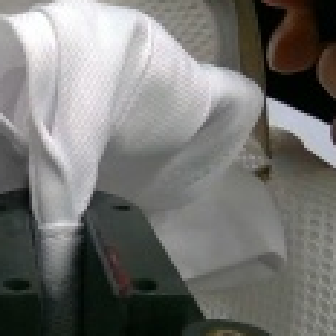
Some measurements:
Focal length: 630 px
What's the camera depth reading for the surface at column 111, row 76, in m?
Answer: 0.109 m
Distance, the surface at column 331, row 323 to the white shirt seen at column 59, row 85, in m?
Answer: 0.113 m
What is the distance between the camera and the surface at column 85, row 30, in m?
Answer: 0.106 m
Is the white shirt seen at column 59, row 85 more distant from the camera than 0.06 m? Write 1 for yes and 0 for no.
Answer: 1
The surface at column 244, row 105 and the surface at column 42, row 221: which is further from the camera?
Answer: the surface at column 244, row 105
